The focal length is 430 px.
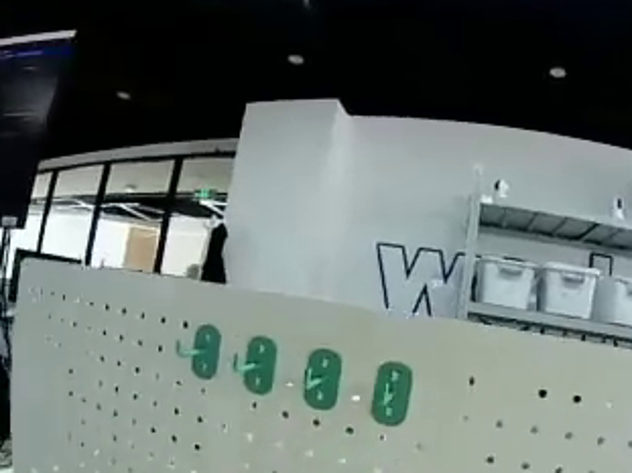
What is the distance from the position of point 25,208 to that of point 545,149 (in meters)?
2.930

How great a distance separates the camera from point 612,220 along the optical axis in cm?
192.3

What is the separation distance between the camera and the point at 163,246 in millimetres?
4042

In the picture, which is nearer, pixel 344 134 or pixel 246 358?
pixel 246 358

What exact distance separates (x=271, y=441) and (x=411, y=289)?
8.381ft

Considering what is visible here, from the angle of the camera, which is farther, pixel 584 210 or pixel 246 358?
pixel 584 210

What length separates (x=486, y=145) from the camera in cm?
276.4

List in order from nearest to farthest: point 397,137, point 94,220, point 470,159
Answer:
1. point 470,159
2. point 397,137
3. point 94,220

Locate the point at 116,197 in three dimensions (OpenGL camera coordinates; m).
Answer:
(-2.182, 0.494, -4.401)

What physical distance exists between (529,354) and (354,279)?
2.650 metres

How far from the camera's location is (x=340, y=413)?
288 mm

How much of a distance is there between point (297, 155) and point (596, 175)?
208.9 cm

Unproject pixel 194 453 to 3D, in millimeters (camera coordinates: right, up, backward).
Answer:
(-105, -183, -322)

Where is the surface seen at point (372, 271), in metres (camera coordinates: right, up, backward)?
(0.383, -0.228, -2.866)

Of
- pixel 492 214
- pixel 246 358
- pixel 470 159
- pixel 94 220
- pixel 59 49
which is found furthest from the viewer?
pixel 94 220

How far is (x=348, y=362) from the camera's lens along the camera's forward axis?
29.4 cm

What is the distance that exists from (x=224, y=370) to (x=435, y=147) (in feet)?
9.250

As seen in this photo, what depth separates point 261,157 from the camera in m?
3.105

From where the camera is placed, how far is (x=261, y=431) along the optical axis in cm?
30.5

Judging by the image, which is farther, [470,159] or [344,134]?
[344,134]

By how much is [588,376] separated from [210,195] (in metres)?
3.983

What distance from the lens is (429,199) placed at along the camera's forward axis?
9.289 ft

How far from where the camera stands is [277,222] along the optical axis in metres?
2.952
